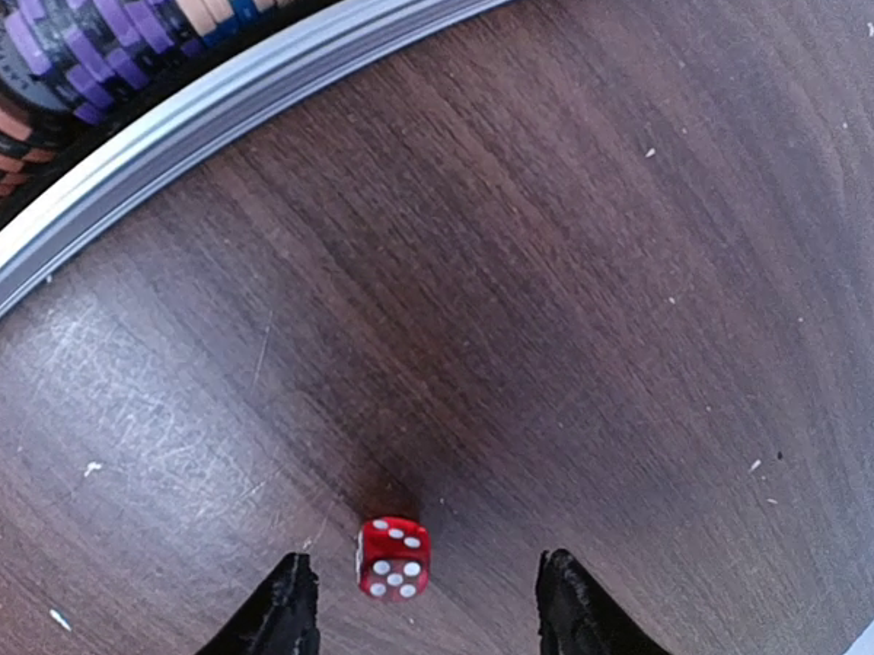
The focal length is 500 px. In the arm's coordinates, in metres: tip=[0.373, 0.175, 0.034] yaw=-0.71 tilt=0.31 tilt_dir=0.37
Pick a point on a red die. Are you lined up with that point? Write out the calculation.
Red die: pixel (392, 559)
Where the gripper would land: (420, 543)
Gap right in the image ≈ -0.007 m
Gap up in the image ≈ -0.002 m
Image right, in the arm's axes = (cos(yaw), sin(yaw)) = (cos(-0.71), sin(-0.71)) = (0.758, -0.652)
Image up, in the arm's axes = (-sin(yaw), cos(yaw)) = (0.652, 0.758)
Move = gap right × image right + gap up × image up = -0.007 × (0.758, -0.652) + (-0.002) × (0.652, 0.758) = (-0.007, 0.003) m
Target = tip + move = (0.373, 0.175) + (-0.007, 0.003) = (0.366, 0.178) m
Distance to move = √((-0.007)² + 0.003²) = 0.008 m
Lined up (within 0.02 m)? 0.008 < 0.02, so yes
